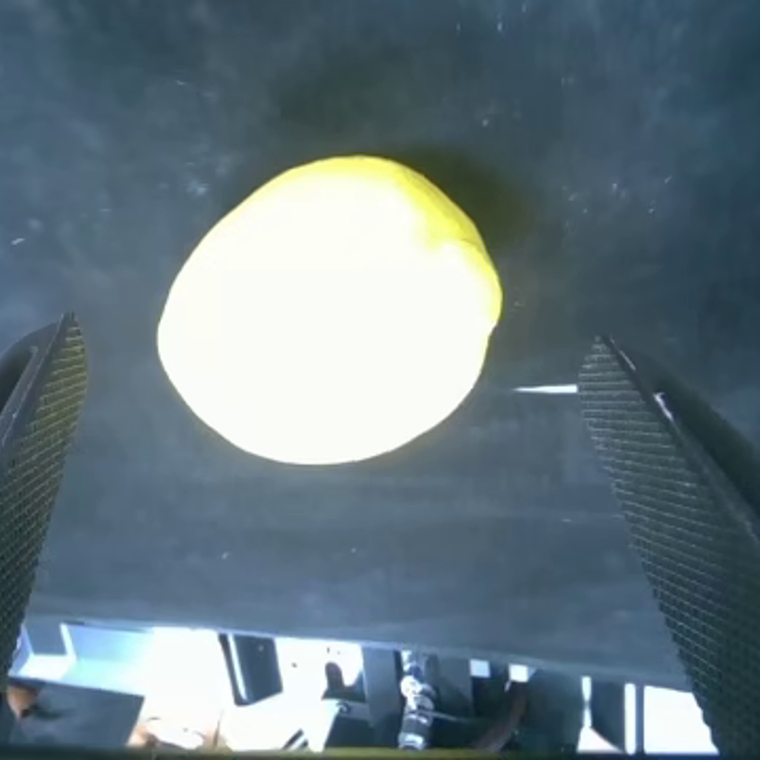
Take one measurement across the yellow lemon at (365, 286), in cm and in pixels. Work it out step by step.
Real size: about 6.8 cm
Opposite edges: (220, 431), (450, 202)
Size in pixels = sqrt((450 - 220)^2 + (431 - 202)^2) = 325 px
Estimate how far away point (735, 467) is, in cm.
9.2
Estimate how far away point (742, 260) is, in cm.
15.0
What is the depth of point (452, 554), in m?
0.266
